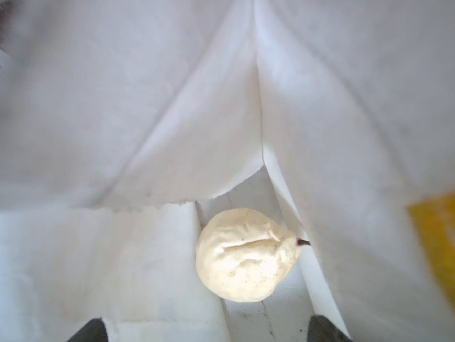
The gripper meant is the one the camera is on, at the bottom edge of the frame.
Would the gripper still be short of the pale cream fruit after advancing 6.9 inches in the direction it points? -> No
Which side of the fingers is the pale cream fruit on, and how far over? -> Right: 1.2 inches
